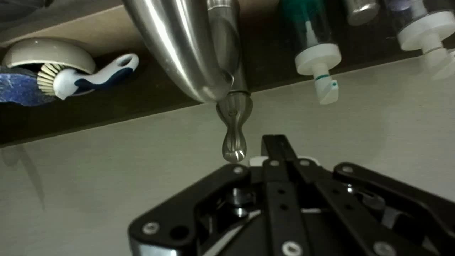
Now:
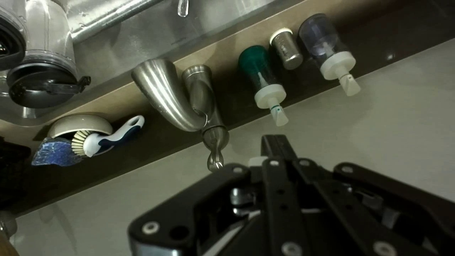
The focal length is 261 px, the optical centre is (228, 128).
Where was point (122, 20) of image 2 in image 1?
out of view
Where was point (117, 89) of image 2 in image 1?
[103, 11]
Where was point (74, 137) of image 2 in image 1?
[41, 70]
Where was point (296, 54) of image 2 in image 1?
[371, 4]
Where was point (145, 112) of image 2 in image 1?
[141, 50]
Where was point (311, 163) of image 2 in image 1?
on the gripper
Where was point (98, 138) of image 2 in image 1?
[75, 76]
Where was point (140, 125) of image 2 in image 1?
[133, 67]
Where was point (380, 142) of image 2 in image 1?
[442, 143]
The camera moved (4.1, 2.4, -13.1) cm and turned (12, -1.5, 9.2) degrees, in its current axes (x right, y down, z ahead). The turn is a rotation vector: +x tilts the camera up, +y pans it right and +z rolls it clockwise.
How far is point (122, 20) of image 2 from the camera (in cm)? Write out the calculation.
In image 1: out of view, so can't triangulate
Depth ≈ 56.9 cm
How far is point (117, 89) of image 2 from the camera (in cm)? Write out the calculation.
In image 1: (103, 11)
Lens distortion: small
With the camera's turn undone = (103, 11) rotated by (-12, 1.5, -9.2) degrees = (107, 91)
Shift in x = 107 - 117 = -10 px
Pixels from centre = 107 - 228 = -121 px
Depth = (focal length · move right - pixels from centre · move ahead) / shift = (261 · 4.1 - (-121) · (-13.1)) / (-10) = (1070.1 - 1585.1) / (-10) = -515 / (-10) = 51.5 cm
